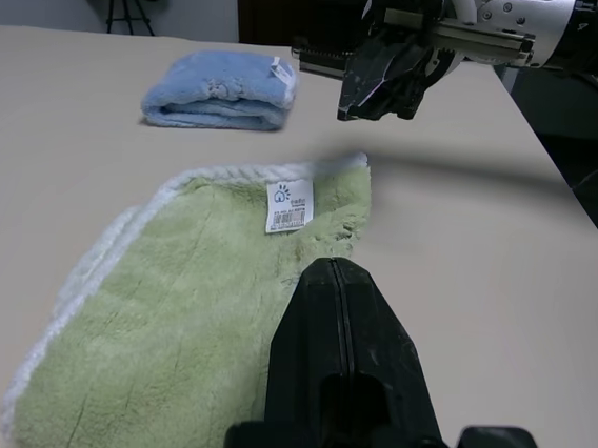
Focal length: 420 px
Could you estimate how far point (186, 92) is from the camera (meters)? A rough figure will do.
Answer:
Approx. 0.44 meters.
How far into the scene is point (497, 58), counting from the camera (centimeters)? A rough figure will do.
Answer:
Approx. 22 centimeters.
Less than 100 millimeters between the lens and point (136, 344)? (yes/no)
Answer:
No.
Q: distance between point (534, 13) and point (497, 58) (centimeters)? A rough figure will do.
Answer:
Approx. 9 centimeters.
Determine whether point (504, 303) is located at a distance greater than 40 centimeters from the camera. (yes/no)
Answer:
No.
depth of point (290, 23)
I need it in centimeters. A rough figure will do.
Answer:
Approx. 158 centimeters.
